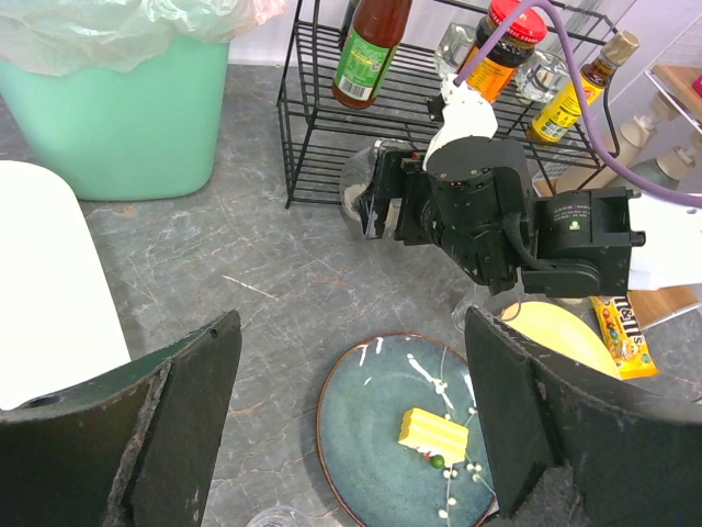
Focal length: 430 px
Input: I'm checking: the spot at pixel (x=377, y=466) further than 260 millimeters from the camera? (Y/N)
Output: Y.
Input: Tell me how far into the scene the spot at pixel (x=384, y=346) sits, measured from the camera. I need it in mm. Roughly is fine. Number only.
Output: 489
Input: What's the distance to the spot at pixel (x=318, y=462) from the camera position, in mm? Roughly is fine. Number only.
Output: 426
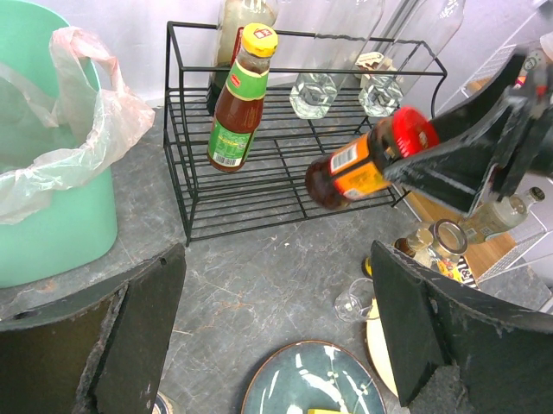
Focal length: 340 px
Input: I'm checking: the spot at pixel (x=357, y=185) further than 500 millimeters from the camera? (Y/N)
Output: N.
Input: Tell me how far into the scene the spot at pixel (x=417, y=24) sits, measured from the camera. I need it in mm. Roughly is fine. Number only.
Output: 505
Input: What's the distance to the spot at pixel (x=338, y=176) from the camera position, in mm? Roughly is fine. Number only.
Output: 358
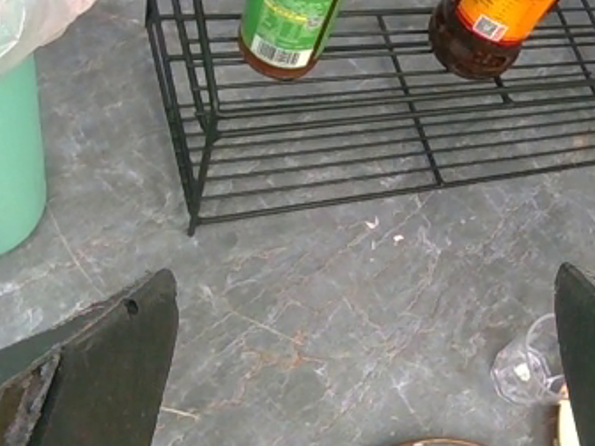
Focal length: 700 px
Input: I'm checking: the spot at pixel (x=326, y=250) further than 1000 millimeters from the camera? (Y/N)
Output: N.
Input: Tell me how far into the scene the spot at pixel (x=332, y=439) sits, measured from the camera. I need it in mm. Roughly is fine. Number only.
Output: 497
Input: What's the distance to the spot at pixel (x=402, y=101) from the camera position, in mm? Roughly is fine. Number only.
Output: 612
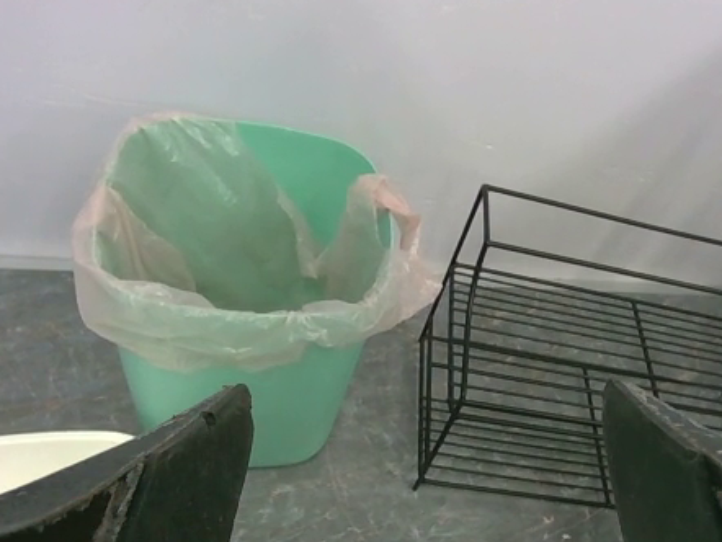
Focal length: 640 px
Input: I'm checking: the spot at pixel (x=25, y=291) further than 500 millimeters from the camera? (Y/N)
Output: Y.
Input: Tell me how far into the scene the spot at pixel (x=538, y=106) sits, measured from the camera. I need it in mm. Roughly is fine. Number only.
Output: 711
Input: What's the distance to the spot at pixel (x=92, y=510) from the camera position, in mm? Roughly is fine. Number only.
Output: 83
